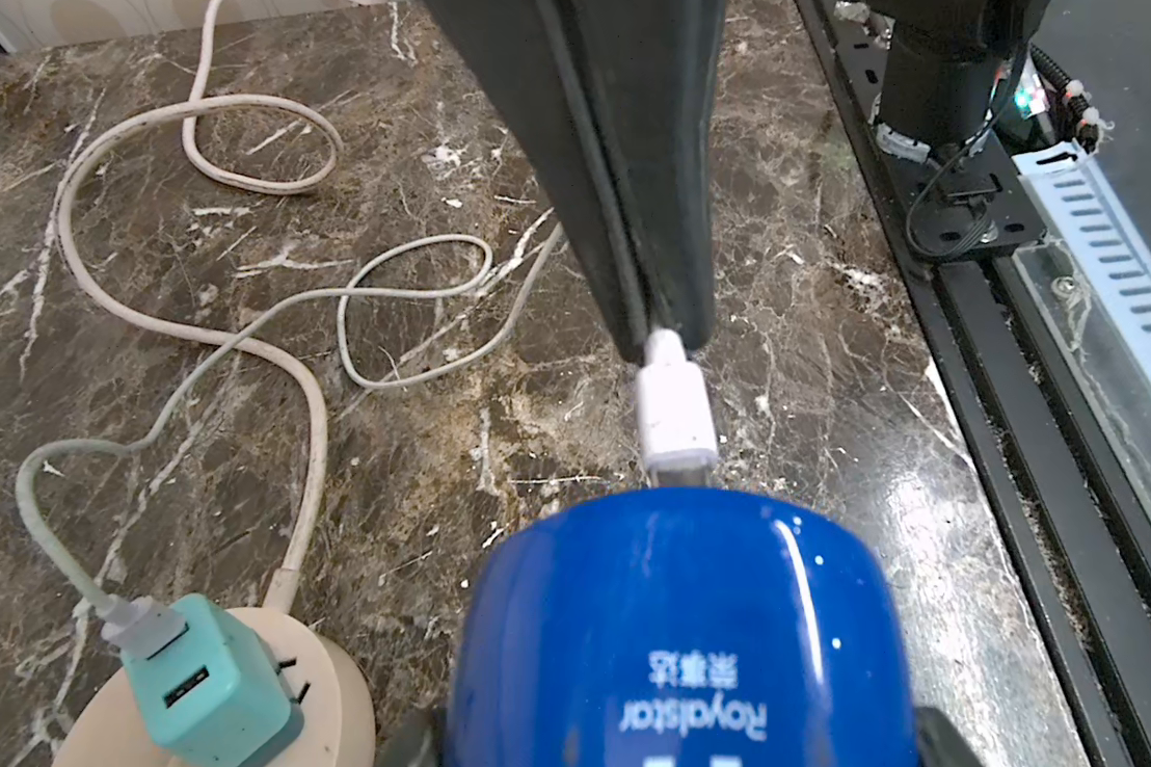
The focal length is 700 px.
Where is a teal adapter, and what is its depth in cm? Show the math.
Pixel: (216, 707)
Endpoints: (164, 645), (261, 747)
Apparent span = sqrt((261 - 164)^2 + (747 - 645)^2) = 141 px
Actual span ≈ 4.2 cm
Distance = focal length * actual span / apparent span = 700 * 4.2 / 141 = 20.9 cm
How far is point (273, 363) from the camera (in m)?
0.373
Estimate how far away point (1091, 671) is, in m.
0.265
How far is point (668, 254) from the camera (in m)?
0.102
